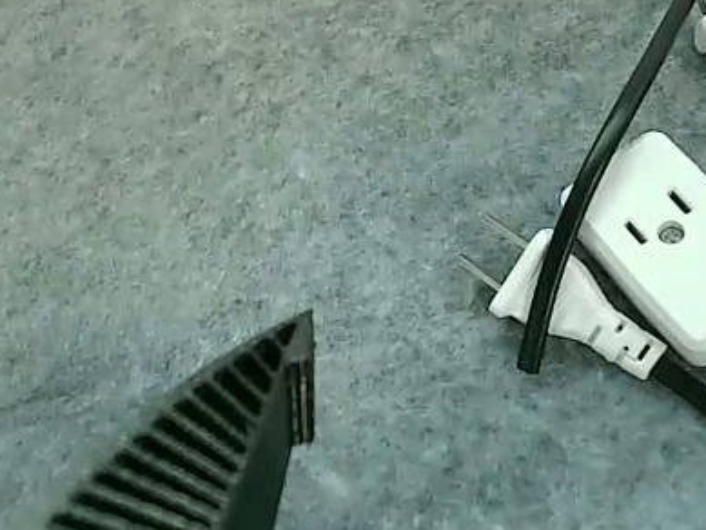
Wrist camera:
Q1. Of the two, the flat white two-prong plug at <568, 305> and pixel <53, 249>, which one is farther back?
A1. Pixel <53, 249>.

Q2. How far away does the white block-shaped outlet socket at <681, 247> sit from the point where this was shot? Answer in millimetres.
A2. Approx. 182 mm.

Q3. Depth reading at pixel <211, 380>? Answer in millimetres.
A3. Approx. 111 mm.

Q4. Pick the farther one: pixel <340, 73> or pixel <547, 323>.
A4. Pixel <340, 73>.

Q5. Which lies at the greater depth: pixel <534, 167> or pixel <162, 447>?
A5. Pixel <534, 167>.

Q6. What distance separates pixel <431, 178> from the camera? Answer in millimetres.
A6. Approx. 232 mm.

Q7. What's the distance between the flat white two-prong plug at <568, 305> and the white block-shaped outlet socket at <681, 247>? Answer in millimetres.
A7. Approx. 28 mm.

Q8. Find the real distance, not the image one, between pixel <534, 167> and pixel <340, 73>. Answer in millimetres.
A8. Approx. 72 mm.

